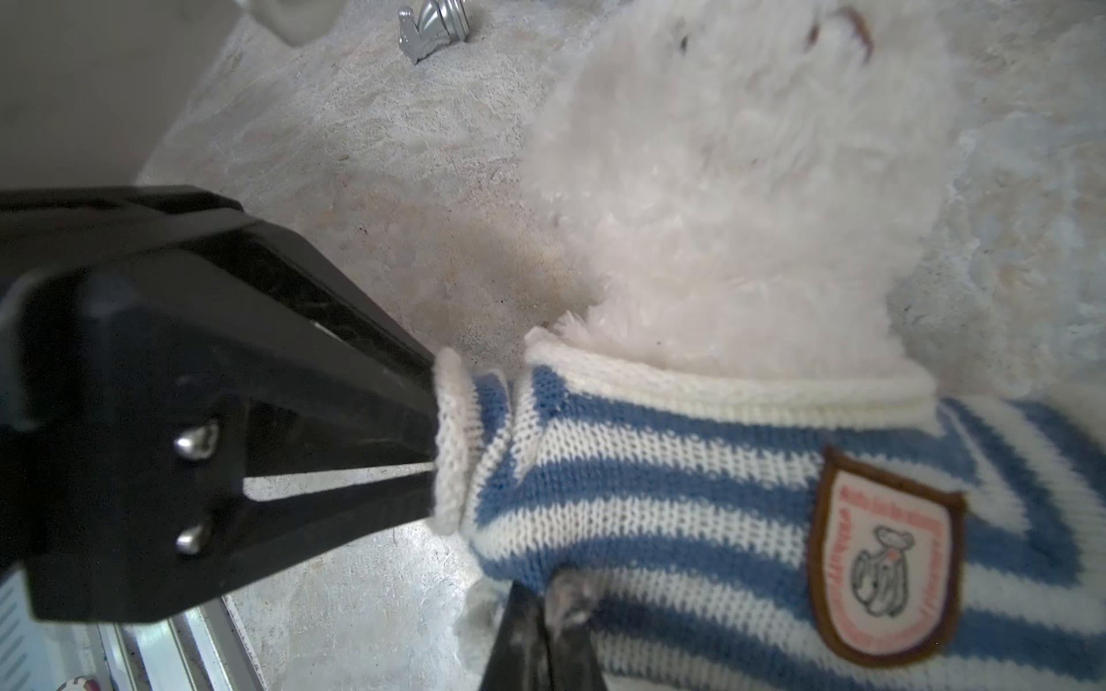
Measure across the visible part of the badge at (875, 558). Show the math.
Physical size: about 3.1 cm
Opposite edges: (807, 553), (960, 565)
Apparent size = sqrt((960 - 807)^2 + (565 - 553)^2) = 153 px
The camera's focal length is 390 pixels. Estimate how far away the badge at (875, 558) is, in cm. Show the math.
Depth = focal length * physical size / apparent size = 390 * 3.1 / 153 = 7.9 cm
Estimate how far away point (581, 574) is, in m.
0.080
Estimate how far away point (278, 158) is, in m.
0.307
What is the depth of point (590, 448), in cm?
8.5
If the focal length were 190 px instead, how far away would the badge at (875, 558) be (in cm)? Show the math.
Depth = focal length * physical size / apparent size = 190 * 3.1 / 153 = 3.8 cm
